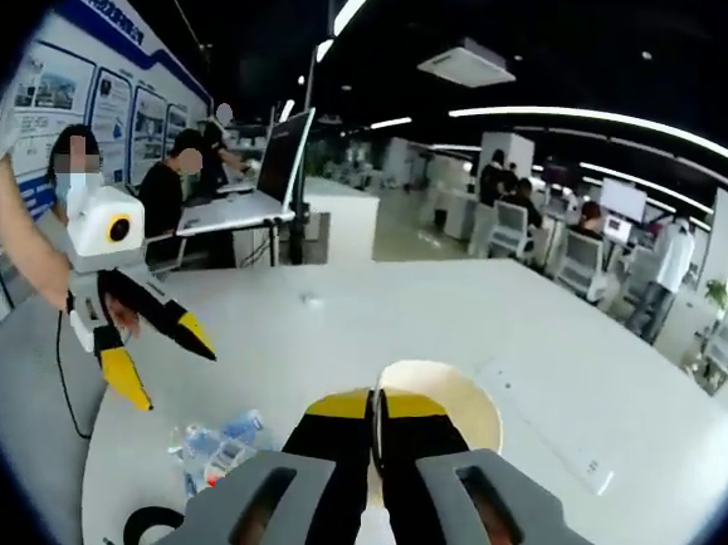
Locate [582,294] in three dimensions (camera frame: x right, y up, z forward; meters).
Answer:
(1.956, -0.200, 1.783)

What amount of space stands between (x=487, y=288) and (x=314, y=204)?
1568 millimetres

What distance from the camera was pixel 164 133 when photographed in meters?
2.348

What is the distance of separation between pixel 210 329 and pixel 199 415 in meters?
0.182

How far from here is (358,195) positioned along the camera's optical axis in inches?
83.67

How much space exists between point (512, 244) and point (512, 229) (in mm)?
172

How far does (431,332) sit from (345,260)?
1.763 meters

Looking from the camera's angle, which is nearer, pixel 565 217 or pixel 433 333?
pixel 433 333

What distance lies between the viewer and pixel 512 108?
3339 millimetres

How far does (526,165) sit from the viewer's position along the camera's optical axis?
4.244 metres

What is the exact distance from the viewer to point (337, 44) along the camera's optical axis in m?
2.562

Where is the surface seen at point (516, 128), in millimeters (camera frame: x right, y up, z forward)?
(3141, 3004, 4270)

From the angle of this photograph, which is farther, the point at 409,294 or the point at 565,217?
the point at 565,217

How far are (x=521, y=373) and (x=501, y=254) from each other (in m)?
2.907

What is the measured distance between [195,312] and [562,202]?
3733 mm

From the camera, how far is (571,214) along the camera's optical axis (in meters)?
2.497

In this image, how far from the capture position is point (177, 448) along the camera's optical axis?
0.188m

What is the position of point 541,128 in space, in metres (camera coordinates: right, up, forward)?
(3.515, 2.885, 3.851)

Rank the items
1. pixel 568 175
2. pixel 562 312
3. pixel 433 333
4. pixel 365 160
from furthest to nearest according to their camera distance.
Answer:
pixel 365 160 → pixel 568 175 → pixel 562 312 → pixel 433 333

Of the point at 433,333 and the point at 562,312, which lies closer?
the point at 433,333

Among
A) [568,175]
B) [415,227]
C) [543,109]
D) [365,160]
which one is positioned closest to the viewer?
[568,175]

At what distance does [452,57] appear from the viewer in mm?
2096

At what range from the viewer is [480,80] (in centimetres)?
253.8
